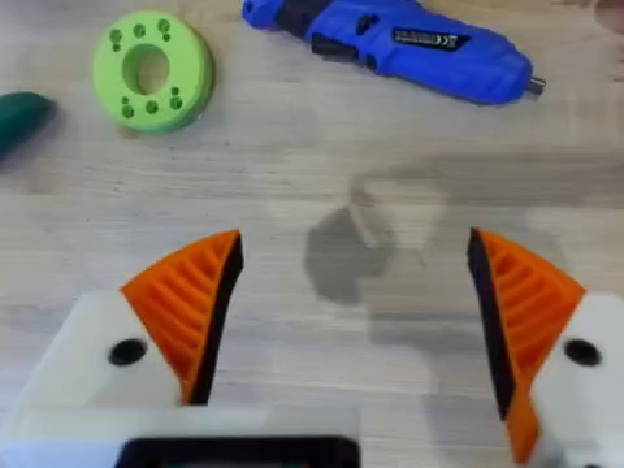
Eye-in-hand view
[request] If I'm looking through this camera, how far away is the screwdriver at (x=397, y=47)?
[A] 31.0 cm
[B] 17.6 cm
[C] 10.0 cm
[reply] [A]
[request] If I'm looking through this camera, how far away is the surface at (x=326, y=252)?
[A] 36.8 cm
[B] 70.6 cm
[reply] [A]
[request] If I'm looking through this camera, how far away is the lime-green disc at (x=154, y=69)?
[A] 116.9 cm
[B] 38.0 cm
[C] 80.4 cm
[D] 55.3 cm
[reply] [B]
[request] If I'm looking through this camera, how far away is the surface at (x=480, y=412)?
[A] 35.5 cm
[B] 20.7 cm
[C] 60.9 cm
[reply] [A]
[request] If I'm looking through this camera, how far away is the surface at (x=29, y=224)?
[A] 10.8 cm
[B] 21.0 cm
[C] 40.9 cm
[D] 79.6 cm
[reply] [C]
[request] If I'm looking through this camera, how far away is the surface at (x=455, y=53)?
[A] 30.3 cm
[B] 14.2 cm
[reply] [A]
